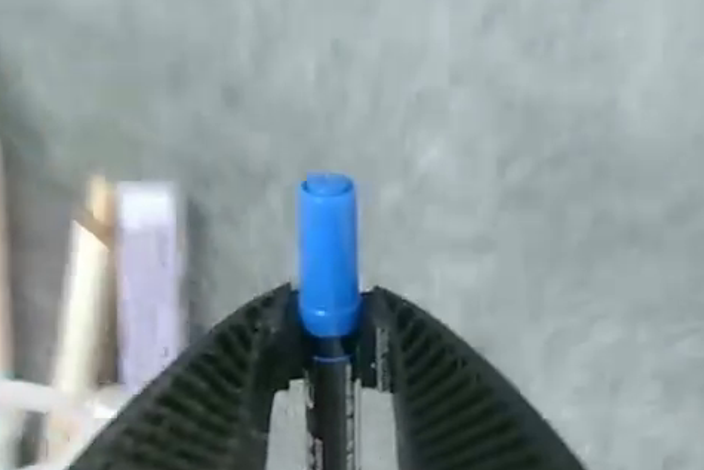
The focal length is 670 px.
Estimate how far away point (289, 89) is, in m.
0.188
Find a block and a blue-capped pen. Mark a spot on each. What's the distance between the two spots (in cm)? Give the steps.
Block: pixel (148, 266), depth ≈ 19.3 cm
Blue-capped pen: pixel (328, 236), depth ≈ 12.2 cm
Offset in the image plane ≈ 5.7 cm
Depth offset = 19.3 - 12.2 = 7.1 cm
Total distance = √(offset in the image plane² + depth offset²) = √(5.7² + 7.1²) = 9.1 cm
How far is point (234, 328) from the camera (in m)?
0.117
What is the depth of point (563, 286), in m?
0.197
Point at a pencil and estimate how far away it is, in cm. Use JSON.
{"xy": [82, 303], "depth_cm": 19.3}
